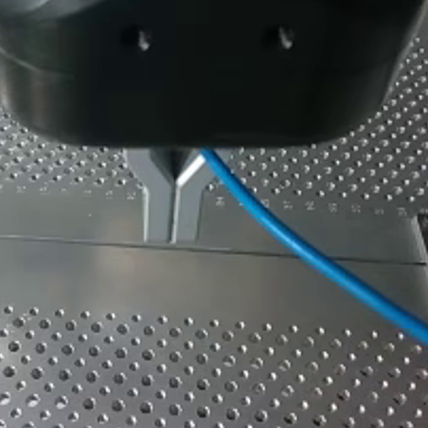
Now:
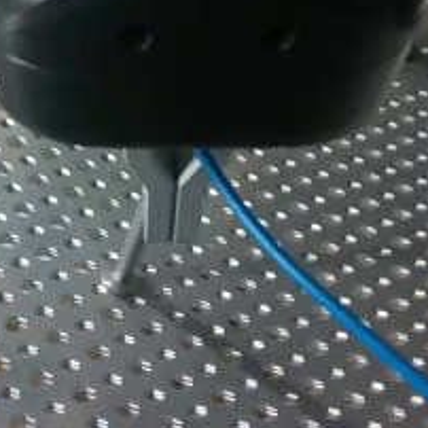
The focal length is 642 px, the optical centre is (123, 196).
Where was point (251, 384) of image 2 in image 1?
out of view
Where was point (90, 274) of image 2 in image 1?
out of view
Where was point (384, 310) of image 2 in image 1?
out of view
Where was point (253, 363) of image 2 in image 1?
out of view
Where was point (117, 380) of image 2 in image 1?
out of view
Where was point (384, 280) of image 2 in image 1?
out of view
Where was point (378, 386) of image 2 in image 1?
out of view
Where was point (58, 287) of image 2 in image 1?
out of view
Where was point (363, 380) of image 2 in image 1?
out of view
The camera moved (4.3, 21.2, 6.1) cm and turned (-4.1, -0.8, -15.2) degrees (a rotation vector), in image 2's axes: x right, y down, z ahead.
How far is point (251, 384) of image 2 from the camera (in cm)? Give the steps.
Same point in image 1: out of view, so can't triangulate
Estimated depth ≈ 30.0 cm
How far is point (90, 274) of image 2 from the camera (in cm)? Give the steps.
Same point in image 1: out of view, so can't triangulate
Estimated depth ≈ 31.4 cm
